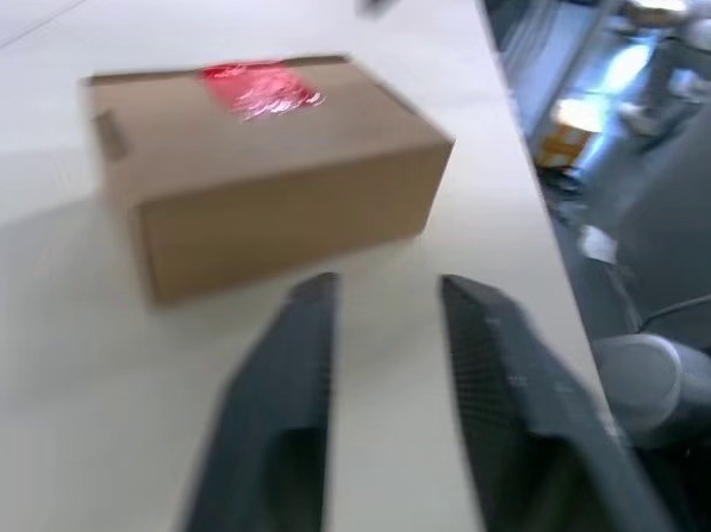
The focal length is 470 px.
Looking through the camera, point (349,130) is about 8.6 in away.
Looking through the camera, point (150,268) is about 7.3 in away.
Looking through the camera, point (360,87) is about 9.9 in away.
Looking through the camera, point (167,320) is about 7.9 in away.
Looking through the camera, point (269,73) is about 9.6 in away.
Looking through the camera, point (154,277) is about 7.4 in away.
